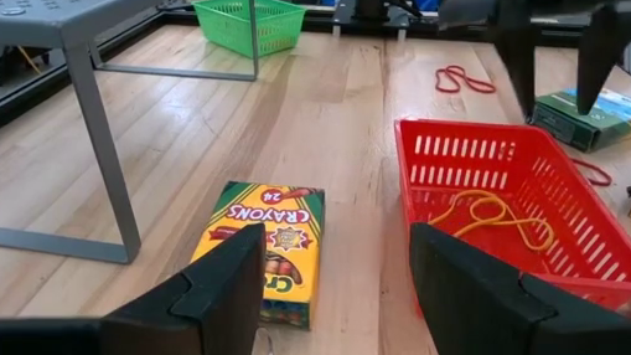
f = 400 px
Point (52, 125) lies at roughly 41 centimeters from the camera.
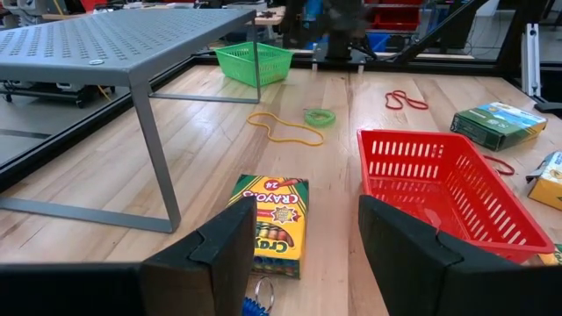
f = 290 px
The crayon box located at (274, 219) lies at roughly 25 centimeters from the camera.
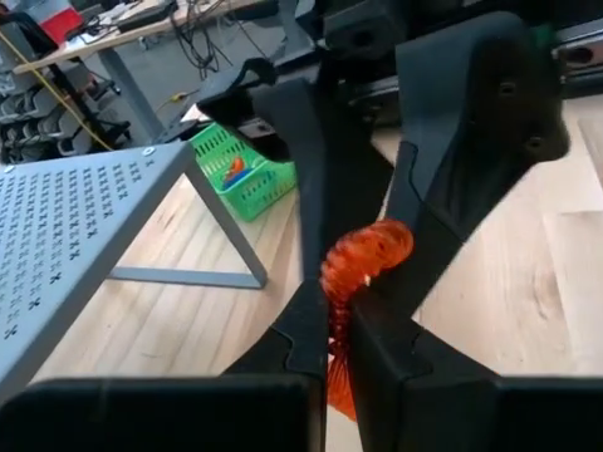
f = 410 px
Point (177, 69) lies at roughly 353 centimeters from the camera.
